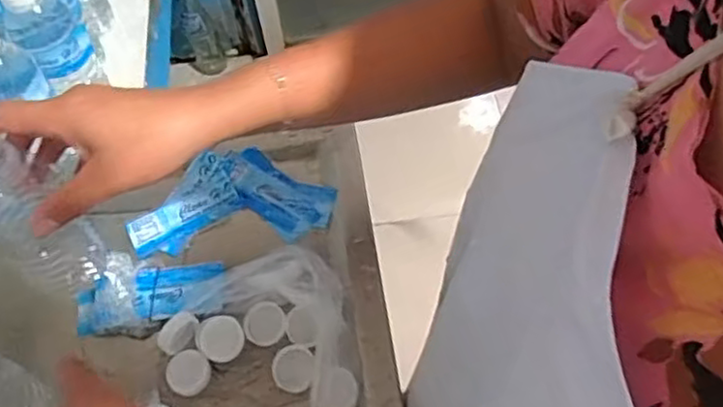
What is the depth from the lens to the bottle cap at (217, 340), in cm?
49.9
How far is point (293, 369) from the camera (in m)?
0.491
